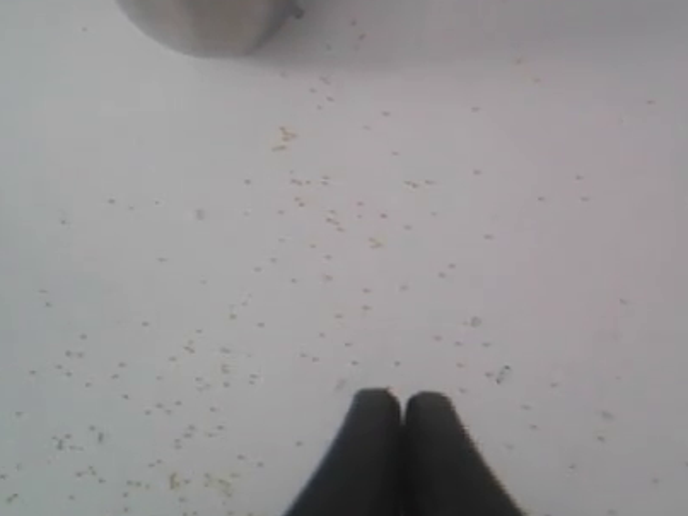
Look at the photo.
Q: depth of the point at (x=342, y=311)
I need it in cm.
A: 32.7cm.
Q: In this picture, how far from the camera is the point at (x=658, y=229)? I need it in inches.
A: 12.3in.
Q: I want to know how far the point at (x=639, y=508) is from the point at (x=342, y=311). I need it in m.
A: 0.129m.
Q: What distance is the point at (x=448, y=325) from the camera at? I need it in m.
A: 0.317m.
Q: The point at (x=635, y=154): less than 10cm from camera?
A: No.
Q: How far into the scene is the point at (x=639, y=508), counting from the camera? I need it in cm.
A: 28.7cm.
